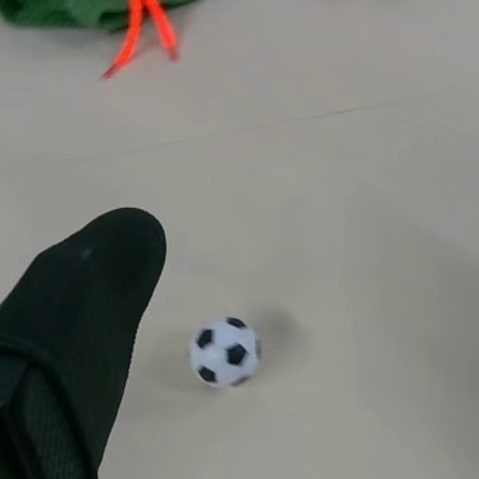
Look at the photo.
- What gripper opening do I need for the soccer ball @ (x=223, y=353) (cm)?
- Around 2.3 cm, I'd say.
